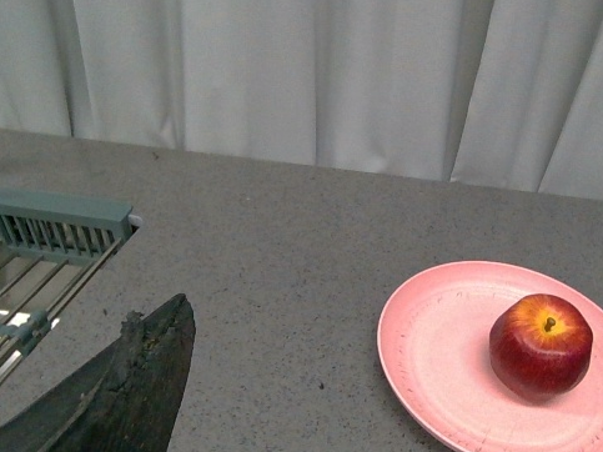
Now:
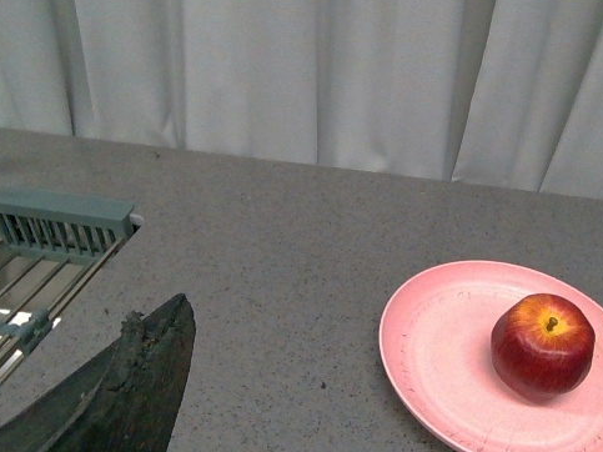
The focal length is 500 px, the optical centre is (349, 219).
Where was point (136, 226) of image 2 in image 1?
[135, 227]
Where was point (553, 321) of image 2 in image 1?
[551, 321]
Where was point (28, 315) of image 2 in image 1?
[26, 316]
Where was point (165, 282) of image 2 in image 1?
[164, 283]
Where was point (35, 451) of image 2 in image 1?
on the gripper
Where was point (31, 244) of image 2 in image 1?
[30, 244]
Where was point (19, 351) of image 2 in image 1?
[17, 352]
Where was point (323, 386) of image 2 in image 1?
[322, 386]
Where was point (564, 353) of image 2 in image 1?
[562, 354]
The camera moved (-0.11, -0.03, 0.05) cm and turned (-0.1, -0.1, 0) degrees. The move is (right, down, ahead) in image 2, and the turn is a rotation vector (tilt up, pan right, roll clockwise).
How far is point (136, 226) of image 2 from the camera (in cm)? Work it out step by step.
In image 1: (135, 227)
Lens distortion: small
With the camera's turn undone = (135, 227) rotated by (0.1, 0.1, 0) degrees = (136, 226)
Disparity in x = 136 - 136 = 0 px, too small to triangulate
Estimated depth ≈ 63.4 cm
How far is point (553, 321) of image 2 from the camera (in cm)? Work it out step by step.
In image 1: (551, 321)
Lens distortion: small
With the camera's turn undone = (551, 321) rotated by (0.1, 0.1, 0) degrees = (552, 320)
Disparity in x = 552 - 553 = -1 px, too small to triangulate
Estimated depth ≈ 38.8 cm
